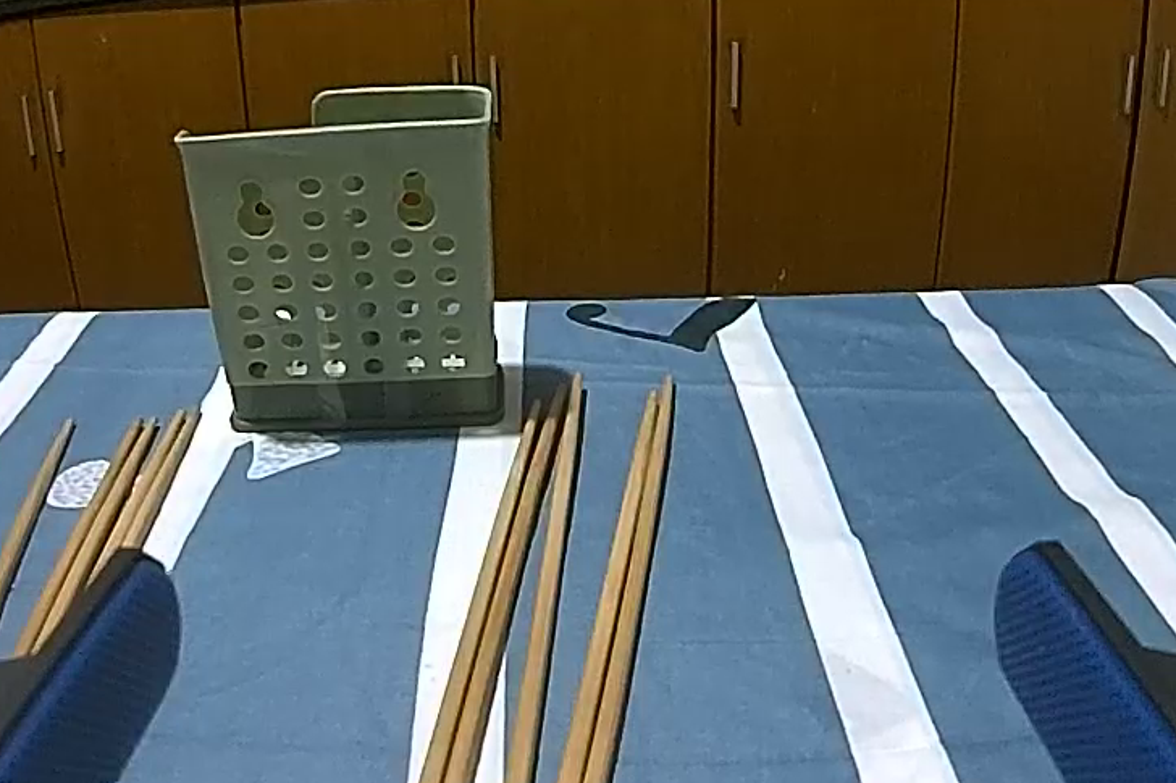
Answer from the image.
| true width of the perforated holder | 12.6 centimetres |
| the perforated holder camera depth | 40.8 centimetres |
